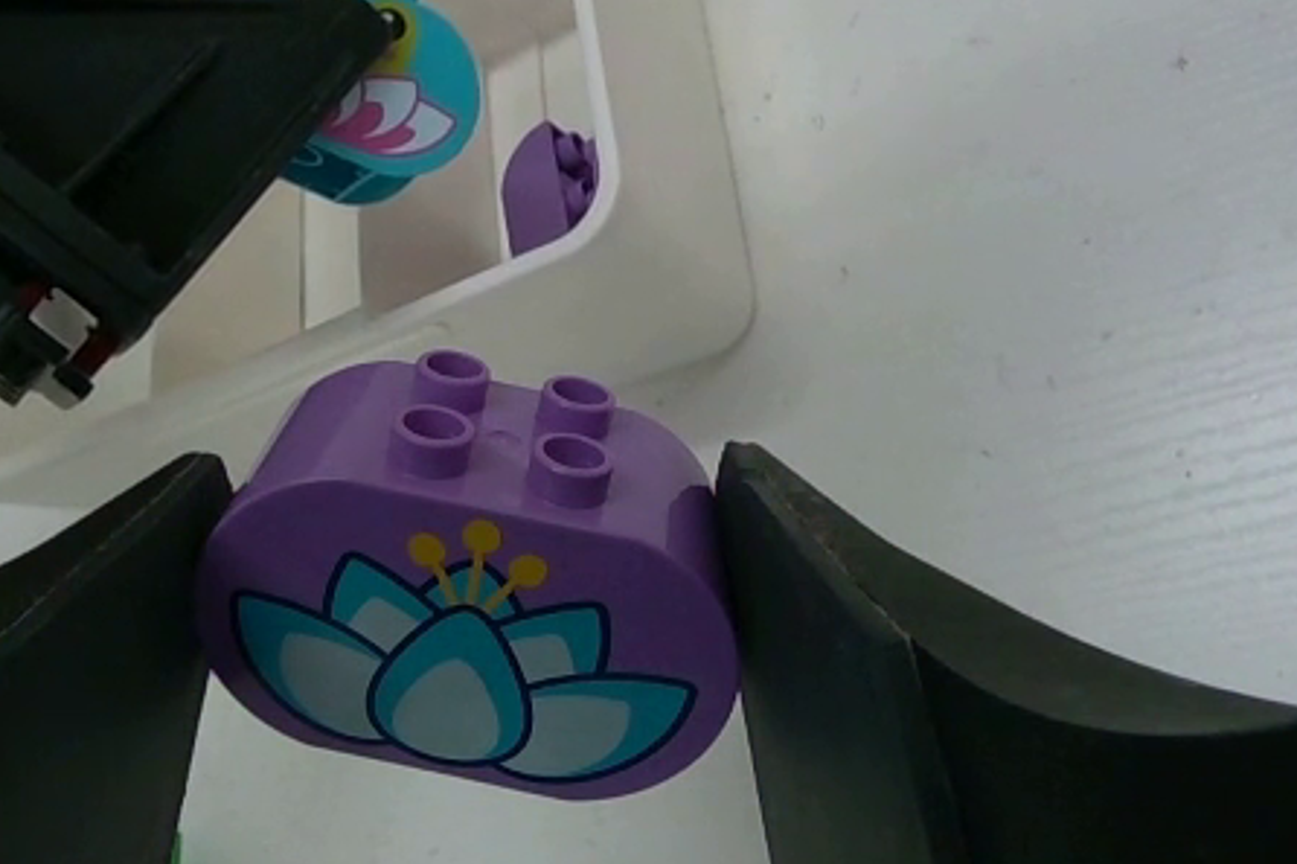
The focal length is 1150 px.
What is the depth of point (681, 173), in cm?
27.0
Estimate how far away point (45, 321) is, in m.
0.180
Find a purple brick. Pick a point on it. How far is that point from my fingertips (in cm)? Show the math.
Where the fingertips would meet: pixel (474, 474), depth ≈ 14.9 cm
Purple brick: pixel (460, 577), depth ≈ 11.9 cm
Ahead = object depth - fingertip depth = 11.9 - 14.9 = -3.0 cm
Right of the fingertips ≈ 0.0 cm
Down from the fingertips ≈ 0.7 cm
Straight-line distance = sqrt(ahead^2 + right^2 + down^2) = sqrt((-3.0)^2 + 0.0^2 + 0.7^2) = 3.1 cm
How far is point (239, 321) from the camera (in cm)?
37.5
